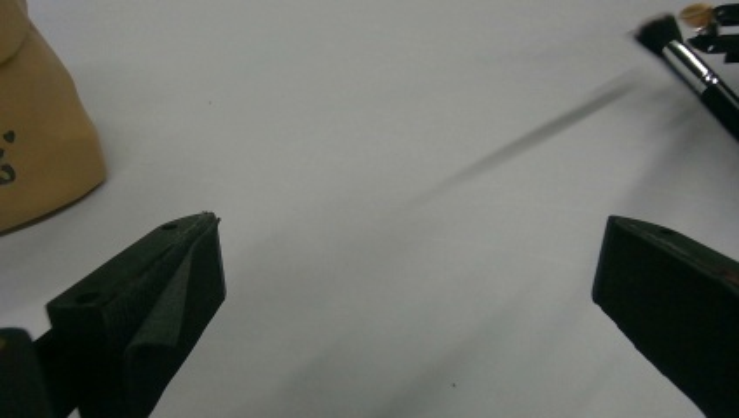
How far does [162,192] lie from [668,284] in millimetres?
170

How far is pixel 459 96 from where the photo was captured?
0.723 ft

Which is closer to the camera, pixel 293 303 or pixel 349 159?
pixel 293 303

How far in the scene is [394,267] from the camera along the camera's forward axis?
5.91 inches

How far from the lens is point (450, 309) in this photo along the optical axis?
142 mm

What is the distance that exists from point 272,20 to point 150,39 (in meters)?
0.075

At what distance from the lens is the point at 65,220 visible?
14.6cm

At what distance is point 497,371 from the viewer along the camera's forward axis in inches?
5.13

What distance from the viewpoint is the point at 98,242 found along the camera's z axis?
14.2cm

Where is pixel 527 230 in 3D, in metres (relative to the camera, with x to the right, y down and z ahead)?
(0.070, 0.009, 0.168)

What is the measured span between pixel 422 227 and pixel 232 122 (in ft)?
0.352

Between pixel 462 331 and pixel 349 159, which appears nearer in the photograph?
pixel 462 331

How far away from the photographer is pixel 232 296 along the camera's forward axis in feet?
0.445

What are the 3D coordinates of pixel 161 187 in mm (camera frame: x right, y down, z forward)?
(-89, -10, 161)

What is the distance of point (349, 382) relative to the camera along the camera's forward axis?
0.124 meters

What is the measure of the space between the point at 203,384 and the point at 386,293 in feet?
0.222

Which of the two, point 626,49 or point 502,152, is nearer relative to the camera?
point 502,152

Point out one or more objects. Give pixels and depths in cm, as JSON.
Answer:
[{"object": "cup", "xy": [35, 131], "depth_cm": 12.4}]
